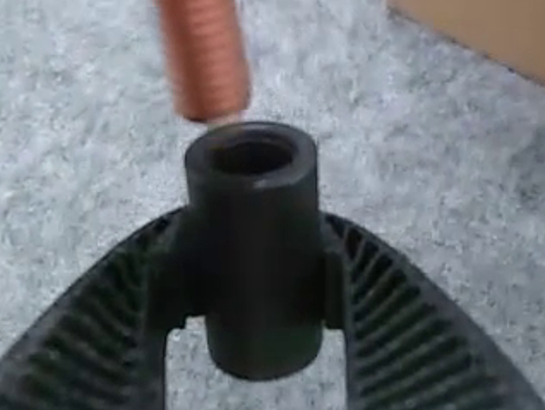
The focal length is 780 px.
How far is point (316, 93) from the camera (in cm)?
22.7
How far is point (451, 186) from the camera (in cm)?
20.9
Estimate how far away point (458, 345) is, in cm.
9.9
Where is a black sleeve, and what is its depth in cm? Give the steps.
Position in the image: (256, 256)
Edge pixels: (246, 122), (246, 379)
Size in the image = 379 - 122 = 257 px
Actual size ≈ 4.1 cm
Depth = focal length × actual size / size in the image = 780 × 4.1 / 257 = 12.4 cm
